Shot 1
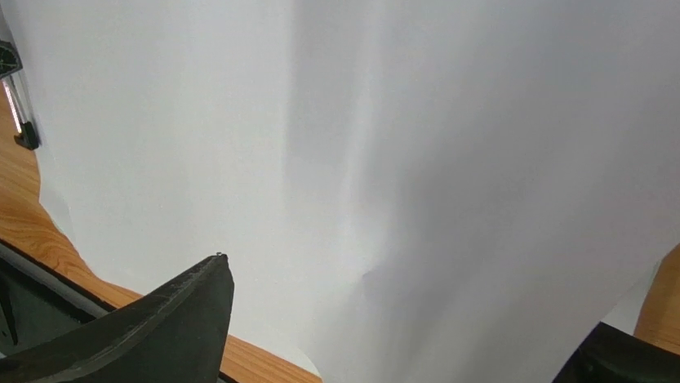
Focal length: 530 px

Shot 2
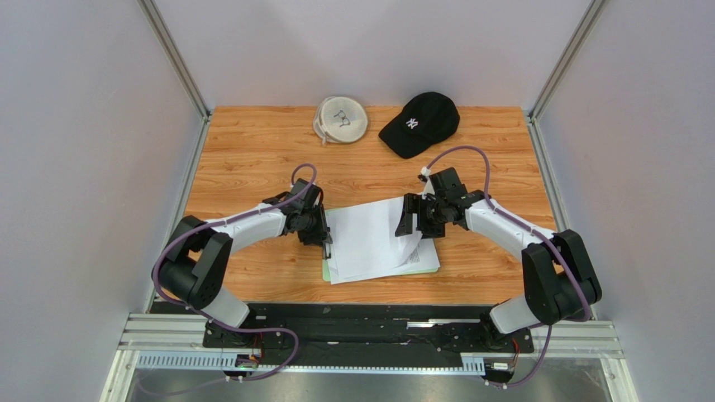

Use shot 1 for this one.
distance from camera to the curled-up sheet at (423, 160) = 18.0 centimeters.
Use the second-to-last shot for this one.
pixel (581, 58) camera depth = 14.3 centimeters.
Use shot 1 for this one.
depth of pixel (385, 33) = 16.7 centimeters.
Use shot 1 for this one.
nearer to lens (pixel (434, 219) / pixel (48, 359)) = Pixel (48, 359).
